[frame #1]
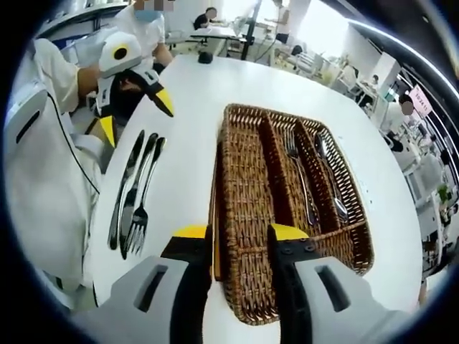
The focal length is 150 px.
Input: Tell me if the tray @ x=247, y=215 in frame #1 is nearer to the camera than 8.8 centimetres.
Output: no
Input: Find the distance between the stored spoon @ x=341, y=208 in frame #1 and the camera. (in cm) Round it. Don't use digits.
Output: twenty-two centimetres
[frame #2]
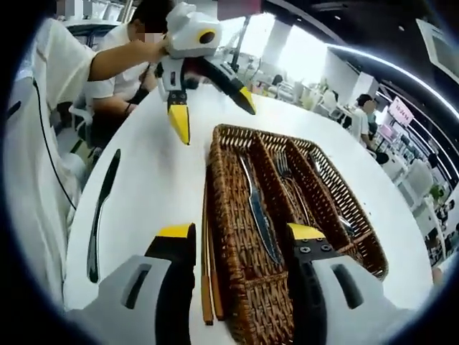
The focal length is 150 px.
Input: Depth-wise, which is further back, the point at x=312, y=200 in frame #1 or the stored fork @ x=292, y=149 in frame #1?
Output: the stored fork @ x=292, y=149 in frame #1
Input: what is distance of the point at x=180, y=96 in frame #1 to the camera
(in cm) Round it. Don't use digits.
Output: thirty-five centimetres
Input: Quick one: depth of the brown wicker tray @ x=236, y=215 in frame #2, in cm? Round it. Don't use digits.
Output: twenty centimetres
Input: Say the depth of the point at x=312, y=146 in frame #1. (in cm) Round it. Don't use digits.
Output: twenty-seven centimetres
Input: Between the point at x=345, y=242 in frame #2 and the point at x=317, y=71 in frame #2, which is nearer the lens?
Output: the point at x=345, y=242 in frame #2
